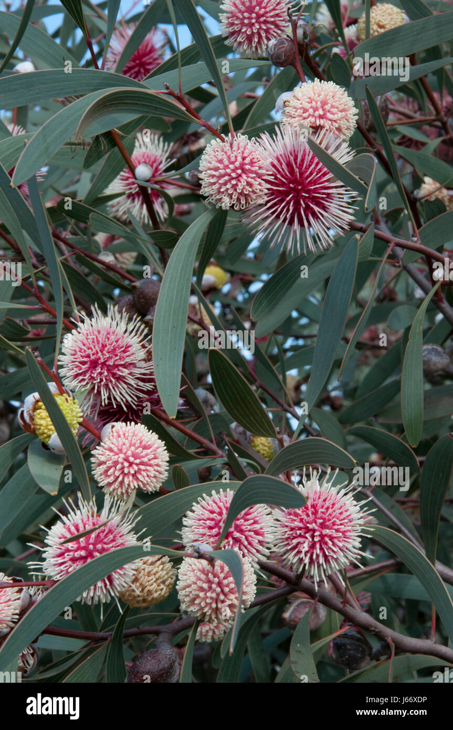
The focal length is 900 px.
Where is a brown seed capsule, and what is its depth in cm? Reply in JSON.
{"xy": [155, 667], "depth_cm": 45.8}
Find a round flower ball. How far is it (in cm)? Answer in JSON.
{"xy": [321, 529], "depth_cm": 44.6}
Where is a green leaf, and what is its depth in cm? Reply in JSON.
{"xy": [174, 314], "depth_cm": 43.2}
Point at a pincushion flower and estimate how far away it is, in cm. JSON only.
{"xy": [302, 193], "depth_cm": 46.0}
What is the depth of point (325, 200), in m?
0.464
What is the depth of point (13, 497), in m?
0.490
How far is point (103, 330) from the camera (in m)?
0.482
